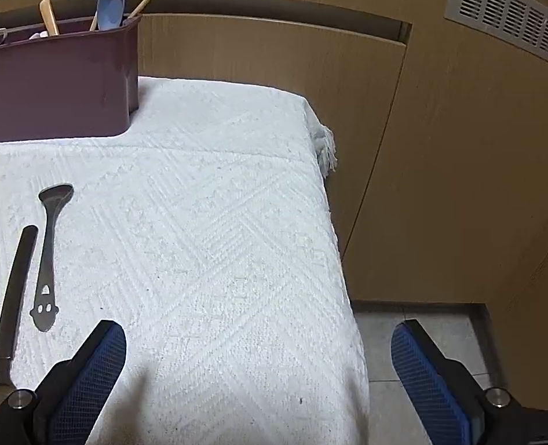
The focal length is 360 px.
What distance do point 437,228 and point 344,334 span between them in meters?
0.479

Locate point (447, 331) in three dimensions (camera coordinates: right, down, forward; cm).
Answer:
(43.4, 26.9, 78.7)

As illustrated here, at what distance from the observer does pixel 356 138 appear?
48.2cm

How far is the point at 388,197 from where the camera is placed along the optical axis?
1.799ft

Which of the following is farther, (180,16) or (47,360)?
(180,16)

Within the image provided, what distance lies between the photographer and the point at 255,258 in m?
0.217

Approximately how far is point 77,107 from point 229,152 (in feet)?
0.489

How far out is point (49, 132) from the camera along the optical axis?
0.949ft

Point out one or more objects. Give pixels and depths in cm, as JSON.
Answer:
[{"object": "maroon utensil caddy", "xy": [53, 90], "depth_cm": 26.1}, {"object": "white textured cloth", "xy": [204, 235], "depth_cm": 22.6}]

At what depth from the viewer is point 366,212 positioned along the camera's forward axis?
1.868ft

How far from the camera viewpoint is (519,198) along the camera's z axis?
0.536 m

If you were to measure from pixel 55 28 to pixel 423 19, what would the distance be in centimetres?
42.0

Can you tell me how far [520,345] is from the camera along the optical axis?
0.604 metres

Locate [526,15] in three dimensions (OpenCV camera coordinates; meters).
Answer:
(0.351, -0.283, 0.336)

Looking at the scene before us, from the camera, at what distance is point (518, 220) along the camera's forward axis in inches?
22.43

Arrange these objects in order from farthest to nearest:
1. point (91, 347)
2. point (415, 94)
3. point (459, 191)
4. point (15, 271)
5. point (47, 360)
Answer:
point (459, 191) > point (415, 94) > point (15, 271) > point (47, 360) > point (91, 347)

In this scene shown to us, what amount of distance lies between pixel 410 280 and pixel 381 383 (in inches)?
9.26

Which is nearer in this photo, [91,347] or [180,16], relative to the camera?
[91,347]
